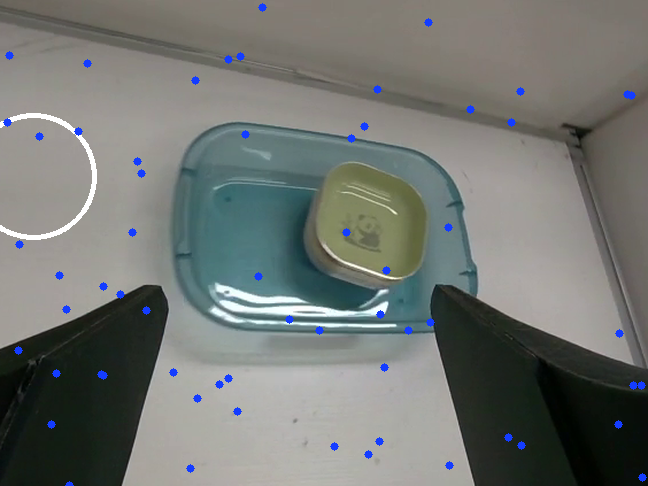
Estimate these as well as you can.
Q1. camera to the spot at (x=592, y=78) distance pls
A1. Approximately 782 millimeters.

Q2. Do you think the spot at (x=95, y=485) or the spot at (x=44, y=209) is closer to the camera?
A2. The spot at (x=95, y=485) is closer.

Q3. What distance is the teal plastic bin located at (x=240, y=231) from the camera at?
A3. It's roughly 567 millimeters from the lens.

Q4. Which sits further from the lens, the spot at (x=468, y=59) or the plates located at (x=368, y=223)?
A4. The spot at (x=468, y=59).

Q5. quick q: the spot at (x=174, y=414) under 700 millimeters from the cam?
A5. yes

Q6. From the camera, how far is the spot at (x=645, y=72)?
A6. 779 millimeters or so.

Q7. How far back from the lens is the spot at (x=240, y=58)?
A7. 683 millimeters, roughly.

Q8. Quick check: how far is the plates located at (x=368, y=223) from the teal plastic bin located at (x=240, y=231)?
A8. About 163 millimeters apart.

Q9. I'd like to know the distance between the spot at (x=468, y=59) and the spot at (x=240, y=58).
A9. About 360 millimeters apart.

